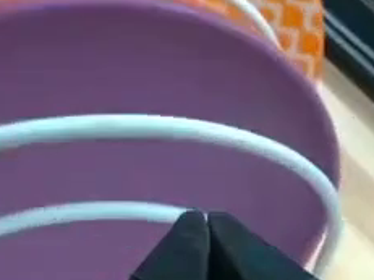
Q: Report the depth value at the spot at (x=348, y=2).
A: 50.5 inches
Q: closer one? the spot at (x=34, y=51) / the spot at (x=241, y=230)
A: the spot at (x=241, y=230)
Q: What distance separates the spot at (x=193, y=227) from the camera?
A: 3.8 inches
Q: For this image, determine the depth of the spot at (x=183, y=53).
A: 5.0 inches
